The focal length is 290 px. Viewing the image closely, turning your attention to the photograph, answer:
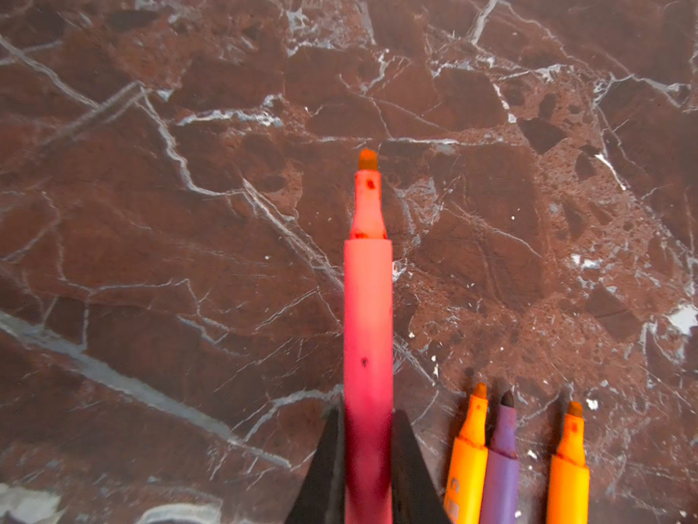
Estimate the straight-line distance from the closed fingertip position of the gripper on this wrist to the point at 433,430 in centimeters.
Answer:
6.4

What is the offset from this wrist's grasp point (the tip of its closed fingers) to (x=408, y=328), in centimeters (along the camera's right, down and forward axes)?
(2.5, -1.9, 5.6)

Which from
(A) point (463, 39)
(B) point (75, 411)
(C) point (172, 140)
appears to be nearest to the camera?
(B) point (75, 411)

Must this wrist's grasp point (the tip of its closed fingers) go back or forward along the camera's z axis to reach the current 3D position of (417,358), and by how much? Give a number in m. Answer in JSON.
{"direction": "forward", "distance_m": 0.053}

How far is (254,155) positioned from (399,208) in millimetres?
85

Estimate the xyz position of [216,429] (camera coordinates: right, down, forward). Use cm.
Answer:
(-6.0, 7.1, 13.9)

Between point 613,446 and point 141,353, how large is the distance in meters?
0.237

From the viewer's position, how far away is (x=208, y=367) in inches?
5.67

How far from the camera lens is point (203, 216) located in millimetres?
158

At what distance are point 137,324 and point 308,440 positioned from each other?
95 mm

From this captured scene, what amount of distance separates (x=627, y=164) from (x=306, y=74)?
0.683 ft

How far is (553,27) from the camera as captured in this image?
0.194 metres

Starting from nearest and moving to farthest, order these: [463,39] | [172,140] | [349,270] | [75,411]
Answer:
[349,270] < [75,411] < [172,140] < [463,39]

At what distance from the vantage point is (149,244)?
15.5 centimetres

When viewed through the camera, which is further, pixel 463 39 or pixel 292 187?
pixel 463 39

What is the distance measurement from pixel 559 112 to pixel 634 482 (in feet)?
0.654

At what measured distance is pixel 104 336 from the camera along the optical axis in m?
0.146

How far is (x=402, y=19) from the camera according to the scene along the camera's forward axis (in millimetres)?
189

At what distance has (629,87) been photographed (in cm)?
18.7

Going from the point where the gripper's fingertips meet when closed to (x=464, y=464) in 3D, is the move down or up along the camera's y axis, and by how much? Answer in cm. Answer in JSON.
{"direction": "down", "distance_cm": 3.3}

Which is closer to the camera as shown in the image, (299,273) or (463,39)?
(299,273)

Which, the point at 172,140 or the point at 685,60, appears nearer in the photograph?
the point at 172,140

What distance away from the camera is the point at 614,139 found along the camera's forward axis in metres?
0.178

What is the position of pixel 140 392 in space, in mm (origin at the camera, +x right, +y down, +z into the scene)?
(-94, 55, 141)

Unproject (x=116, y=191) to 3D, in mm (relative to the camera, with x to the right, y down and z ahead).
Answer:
(-118, -34, 160)

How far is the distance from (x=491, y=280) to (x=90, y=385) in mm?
199

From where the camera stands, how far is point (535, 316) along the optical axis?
0.153m
